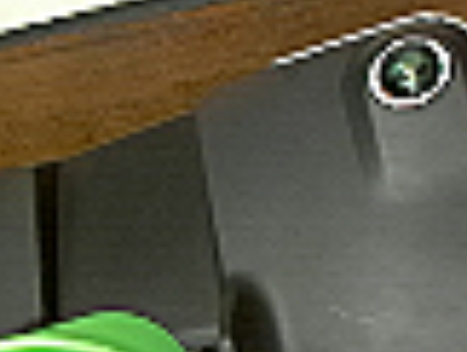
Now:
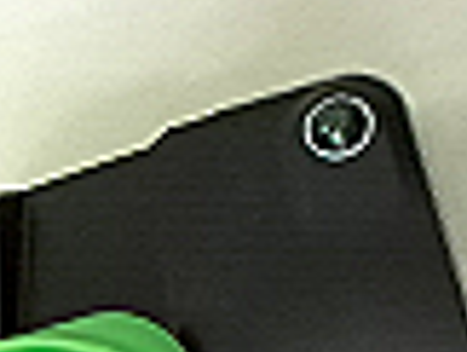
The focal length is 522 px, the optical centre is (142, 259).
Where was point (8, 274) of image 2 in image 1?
[47, 247]
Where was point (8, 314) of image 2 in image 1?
[49, 293]
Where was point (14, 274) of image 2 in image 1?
[53, 247]
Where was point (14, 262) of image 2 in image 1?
[52, 235]
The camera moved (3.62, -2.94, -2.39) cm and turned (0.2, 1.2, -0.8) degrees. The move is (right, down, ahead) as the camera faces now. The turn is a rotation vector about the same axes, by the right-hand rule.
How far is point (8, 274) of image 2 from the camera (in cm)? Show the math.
In image 1: (47, 247)
Lens distortion: small
Corrected for the turn = (47, 247) rotated by (-0.2, -1.2, 0.8) degrees = (36, 247)
Disparity in x = 36 - 8 = 28 px
Pixels from centre = 36 - 142 = -106 px
Depth = (focal length × move right - pixels from centre × move ahead) / disparity = (522 × 3.62 - (-106) × (-2.39)) / 28 = (1889.64 - 253.34) / 28 = 1636.3 / 28 = 58.4 cm
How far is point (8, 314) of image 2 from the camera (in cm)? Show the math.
In image 1: (49, 293)
Lens distortion: small
Corrected for the turn = (49, 293) rotated by (-0.2, -1.2, 0.8) degrees = (37, 294)
Disparity in x = 37 - 8 = 29 px
Pixels from centre = 37 - 142 = -105 px
Depth = (focal length × move right - pixels from centre × move ahead) / disparity = (522 × 3.62 - (-105) × (-2.39)) / 29 = (1889.64 - 250.95) / 29 = 1638.69 / 29 = 56.5 cm
